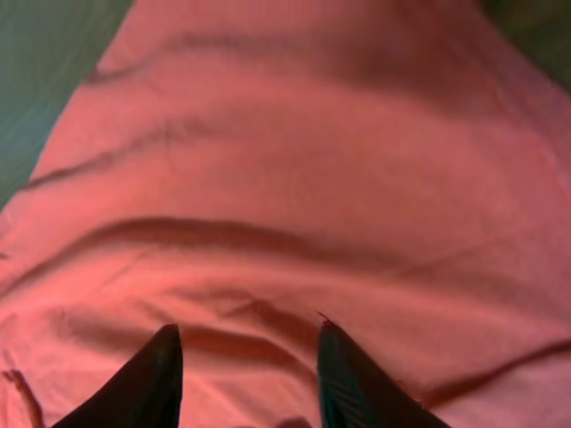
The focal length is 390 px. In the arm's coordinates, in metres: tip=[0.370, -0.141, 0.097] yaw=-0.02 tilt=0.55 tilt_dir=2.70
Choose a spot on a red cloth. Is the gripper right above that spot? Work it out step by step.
Red cloth: at (318, 156)
Where the gripper would land: (356, 243)
Gap right in the picture: about -0.022 m
Gap up in the picture: about 0.041 m
Picture right, in the arm's axes = (cos(yaw), sin(yaw)) = (cos(-0.02), sin(-0.02)) = (1.000, -0.020)
Picture up, in the arm's axes = (-sin(yaw), cos(yaw)) = (0.020, 1.000)
Move = gap right * picture right + gap up * picture up = -0.022 * (1.000, -0.020) + 0.041 * (0.020, 1.000) = (-0.021, 0.041) m
Goal = tip + move = (0.370, -0.141) + (-0.021, 0.041) = (0.349, -0.100) m
Length of the move = sqrt((-0.021)^2 + 0.041^2) = 0.046 m
Lined up (within 0.02 m)? 0.046 >= 0.02, so no
